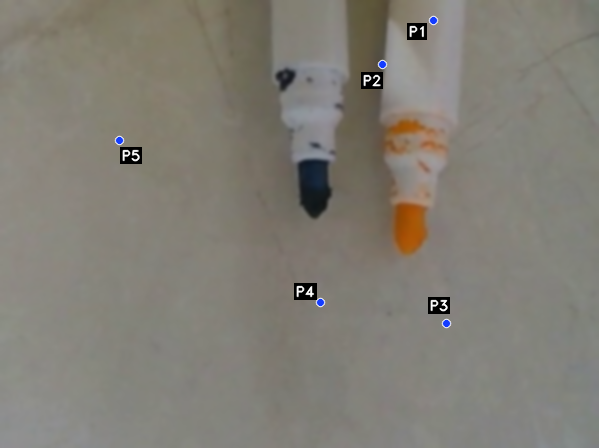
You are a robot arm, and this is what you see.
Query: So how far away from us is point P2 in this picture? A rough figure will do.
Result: ~9cm
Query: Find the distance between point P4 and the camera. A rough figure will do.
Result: ~8cm
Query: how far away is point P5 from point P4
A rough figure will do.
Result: ~3cm
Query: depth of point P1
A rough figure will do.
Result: ~8cm
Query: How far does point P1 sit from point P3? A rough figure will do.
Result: ~4cm
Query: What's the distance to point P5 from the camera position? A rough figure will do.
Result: ~8cm
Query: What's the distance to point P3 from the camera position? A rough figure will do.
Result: ~8cm
